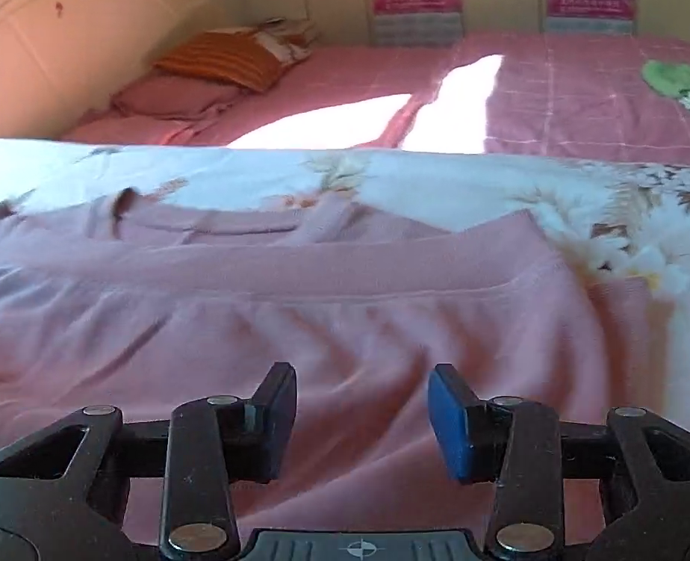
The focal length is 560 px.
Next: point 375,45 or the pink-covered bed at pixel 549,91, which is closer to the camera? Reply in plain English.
The pink-covered bed at pixel 549,91, by the look of it.

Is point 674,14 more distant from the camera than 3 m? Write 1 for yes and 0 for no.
0

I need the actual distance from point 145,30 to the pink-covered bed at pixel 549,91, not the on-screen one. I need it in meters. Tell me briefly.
Around 1.29 m.

